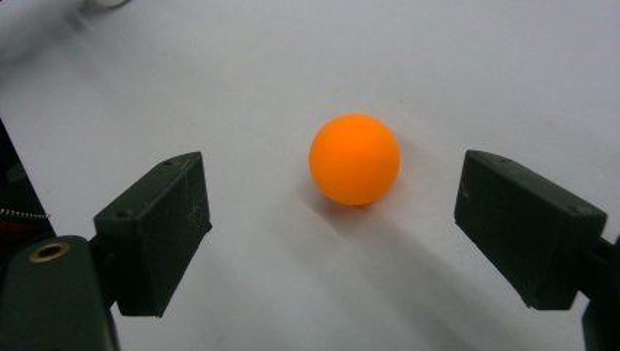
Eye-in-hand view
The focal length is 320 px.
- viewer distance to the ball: 127mm
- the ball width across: 38mm
